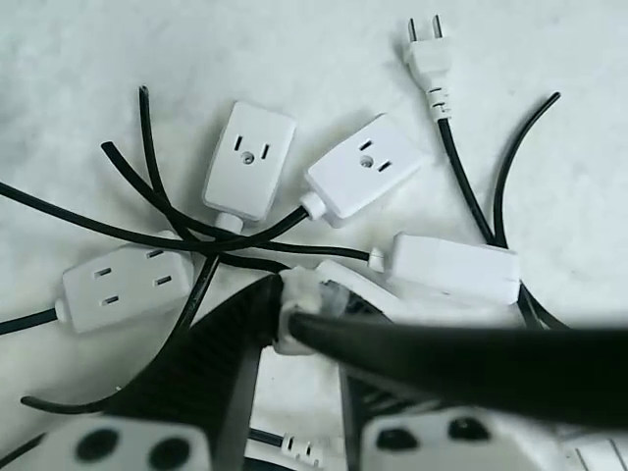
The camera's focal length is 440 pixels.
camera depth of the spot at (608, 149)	8 inches
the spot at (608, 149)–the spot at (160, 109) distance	8 inches
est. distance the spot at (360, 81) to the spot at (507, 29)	3 inches
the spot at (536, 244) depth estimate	8 inches
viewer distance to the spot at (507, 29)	9 inches
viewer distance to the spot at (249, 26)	9 inches
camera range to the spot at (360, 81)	9 inches
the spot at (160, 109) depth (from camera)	8 inches
